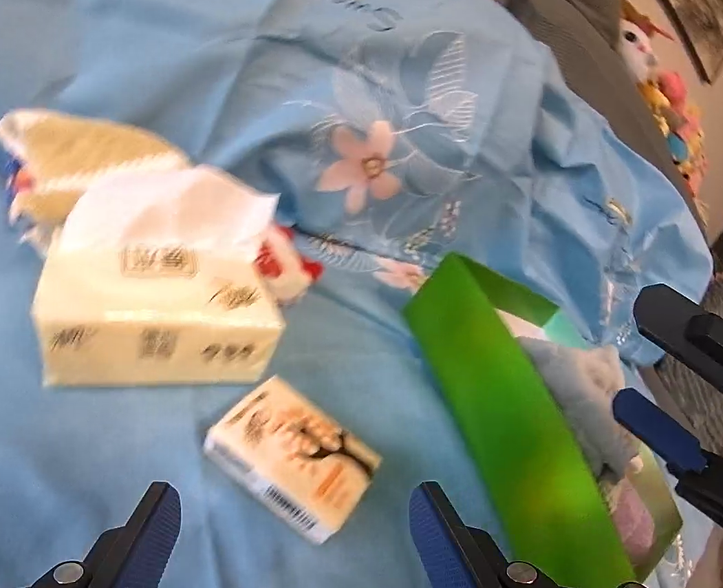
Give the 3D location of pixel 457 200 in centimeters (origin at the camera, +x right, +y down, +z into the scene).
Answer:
(10.5, -10.3, 44.8)

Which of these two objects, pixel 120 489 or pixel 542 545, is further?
pixel 542 545

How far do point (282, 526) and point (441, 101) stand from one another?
379 millimetres

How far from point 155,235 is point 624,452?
28.5 cm

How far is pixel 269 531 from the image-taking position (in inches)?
6.54

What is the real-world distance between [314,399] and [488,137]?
1.062 ft

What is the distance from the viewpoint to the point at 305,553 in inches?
6.52

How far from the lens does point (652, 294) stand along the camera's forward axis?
0.369ft

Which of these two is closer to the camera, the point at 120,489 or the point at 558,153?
the point at 120,489

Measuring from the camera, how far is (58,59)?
237 millimetres

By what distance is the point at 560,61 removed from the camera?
0.59m

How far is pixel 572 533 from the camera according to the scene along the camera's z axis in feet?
0.63

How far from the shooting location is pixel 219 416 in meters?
0.20

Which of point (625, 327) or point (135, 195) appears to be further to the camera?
point (625, 327)

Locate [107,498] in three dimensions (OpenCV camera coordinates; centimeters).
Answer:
(-10.6, 8.3, 14.0)

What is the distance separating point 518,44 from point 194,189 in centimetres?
40.1

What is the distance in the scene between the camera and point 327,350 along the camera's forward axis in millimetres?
285
